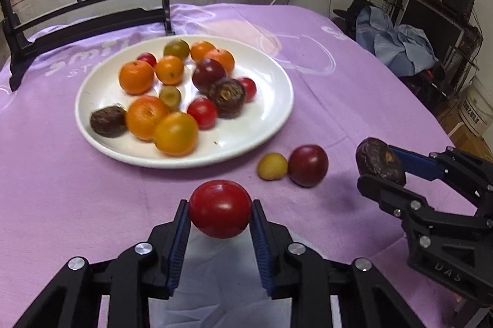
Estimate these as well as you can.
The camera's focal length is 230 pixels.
If a spotlight sweeping sideways lit the red tomato located at (x=220, y=209) first and then the red plum located at (x=308, y=165), which way was it moving, right or left?
right
If an outpainting tool extended the scene outward past the red tomato located at (x=220, y=209), away from the red plum located at (x=308, y=165), which border would grow, left or right?
left
